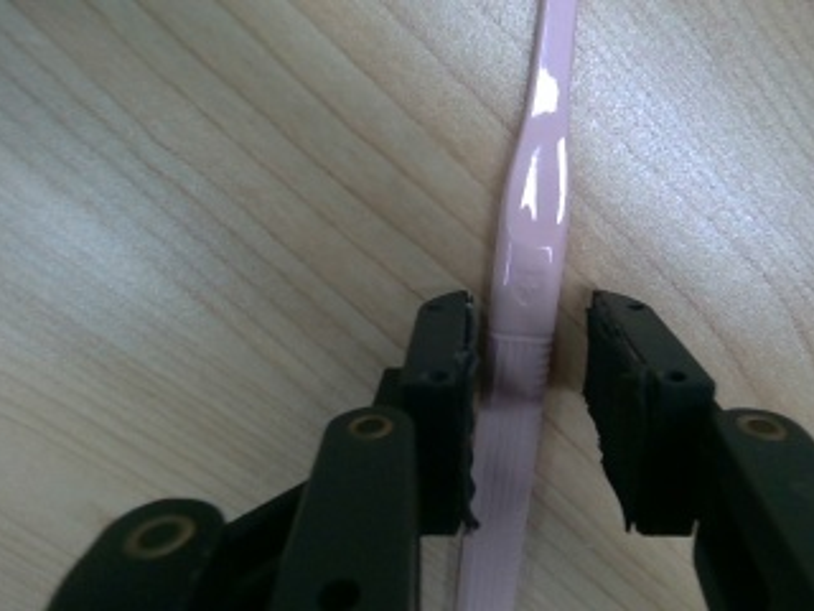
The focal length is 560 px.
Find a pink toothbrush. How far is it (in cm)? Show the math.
Pixel: (530, 230)
Edges: (490, 302), (558, 310)
Apparent span = sqrt((558 - 490)^2 + (310 - 302)^2) = 68 px
True span ≈ 1.2 cm
Distance = focal length * true span / apparent span = 560 * 1.2 / 68 = 9.9 cm
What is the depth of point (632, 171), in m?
0.104
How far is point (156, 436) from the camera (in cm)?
11.7
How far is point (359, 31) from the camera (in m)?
0.097
